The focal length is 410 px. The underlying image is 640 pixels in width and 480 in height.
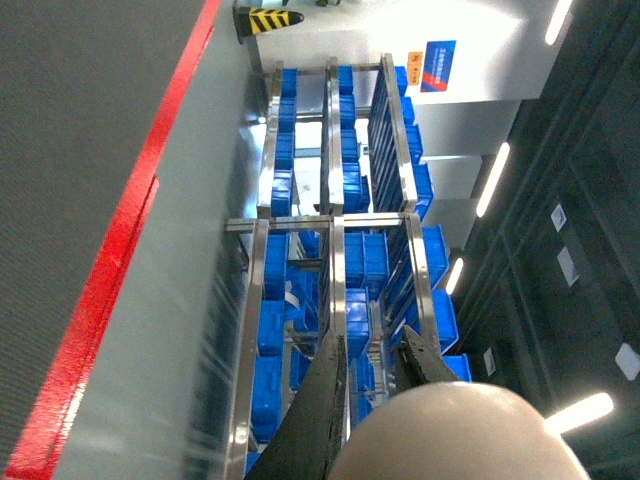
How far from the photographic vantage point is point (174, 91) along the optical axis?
1.307ft

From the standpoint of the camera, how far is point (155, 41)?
1.161 feet

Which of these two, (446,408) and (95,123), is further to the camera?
(95,123)

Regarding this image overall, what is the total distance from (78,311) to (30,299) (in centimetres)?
2.5

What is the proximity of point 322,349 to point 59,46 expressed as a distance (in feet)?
0.844

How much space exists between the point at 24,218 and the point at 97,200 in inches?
2.50

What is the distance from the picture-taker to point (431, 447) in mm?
69

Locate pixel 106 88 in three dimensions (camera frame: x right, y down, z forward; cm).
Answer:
(-15.8, -11.1, 28.0)

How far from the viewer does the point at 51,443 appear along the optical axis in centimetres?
20.1

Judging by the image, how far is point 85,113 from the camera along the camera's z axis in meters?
0.256

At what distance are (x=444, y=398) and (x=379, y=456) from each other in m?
0.017

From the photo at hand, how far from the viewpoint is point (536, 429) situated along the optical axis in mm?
70

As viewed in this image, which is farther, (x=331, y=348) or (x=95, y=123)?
(x=95, y=123)

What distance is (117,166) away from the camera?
289 mm

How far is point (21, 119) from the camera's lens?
204 mm

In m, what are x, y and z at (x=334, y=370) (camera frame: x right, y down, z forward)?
(0.001, 0.027, 0.086)
